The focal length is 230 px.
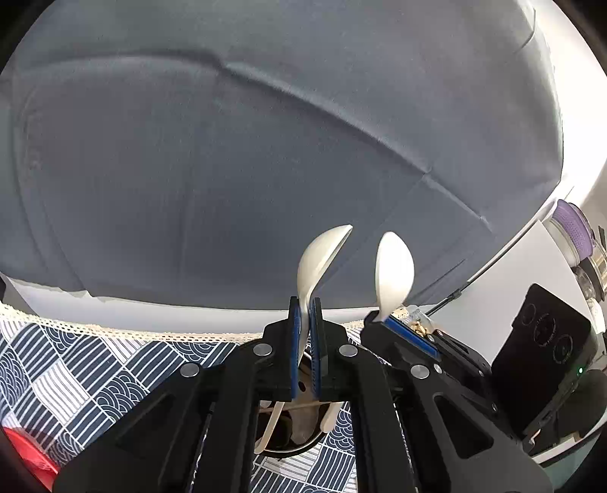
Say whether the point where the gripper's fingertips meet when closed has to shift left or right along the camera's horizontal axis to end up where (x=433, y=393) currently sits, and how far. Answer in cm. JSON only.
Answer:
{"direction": "right", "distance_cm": 3.9}

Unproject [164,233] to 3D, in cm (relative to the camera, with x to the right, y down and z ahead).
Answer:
(-13.9, -1.3, 20.6)

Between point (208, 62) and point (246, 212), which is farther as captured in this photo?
point (246, 212)

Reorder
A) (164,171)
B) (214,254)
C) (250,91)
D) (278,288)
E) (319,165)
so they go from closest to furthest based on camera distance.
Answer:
1. (250,91)
2. (164,171)
3. (319,165)
4. (214,254)
5. (278,288)

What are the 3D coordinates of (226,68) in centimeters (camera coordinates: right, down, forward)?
(-4.8, -11.2, 10.9)

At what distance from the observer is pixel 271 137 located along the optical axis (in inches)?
6.29

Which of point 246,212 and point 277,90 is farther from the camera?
point 246,212

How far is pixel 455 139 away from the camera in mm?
191

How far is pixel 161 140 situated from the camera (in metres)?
0.134

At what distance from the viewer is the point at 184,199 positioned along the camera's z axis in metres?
0.182

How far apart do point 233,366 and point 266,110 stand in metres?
0.153

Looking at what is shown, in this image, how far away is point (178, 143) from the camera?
14.1cm

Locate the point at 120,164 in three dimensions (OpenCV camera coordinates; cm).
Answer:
(-14.4, -6.5, 13.4)

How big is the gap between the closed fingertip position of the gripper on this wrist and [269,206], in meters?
0.116

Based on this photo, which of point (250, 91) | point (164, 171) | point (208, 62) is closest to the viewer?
point (208, 62)

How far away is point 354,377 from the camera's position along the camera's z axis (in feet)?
0.215

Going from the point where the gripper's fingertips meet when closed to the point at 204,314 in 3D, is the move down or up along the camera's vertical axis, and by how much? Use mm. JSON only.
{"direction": "down", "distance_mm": 68}

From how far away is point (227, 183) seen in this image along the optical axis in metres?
0.182

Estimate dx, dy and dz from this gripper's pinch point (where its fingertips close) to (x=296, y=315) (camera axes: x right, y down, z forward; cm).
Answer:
(-0.2, -0.3, -2.4)

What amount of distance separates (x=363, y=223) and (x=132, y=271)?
29.4 centimetres

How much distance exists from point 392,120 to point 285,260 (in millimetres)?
201

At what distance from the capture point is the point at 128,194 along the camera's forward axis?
6.23 inches

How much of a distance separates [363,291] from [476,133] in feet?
1.107

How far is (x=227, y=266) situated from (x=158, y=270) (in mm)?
92

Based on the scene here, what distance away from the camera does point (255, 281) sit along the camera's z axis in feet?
1.036

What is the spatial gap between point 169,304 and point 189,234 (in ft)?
0.535

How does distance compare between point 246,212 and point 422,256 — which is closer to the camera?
point 246,212
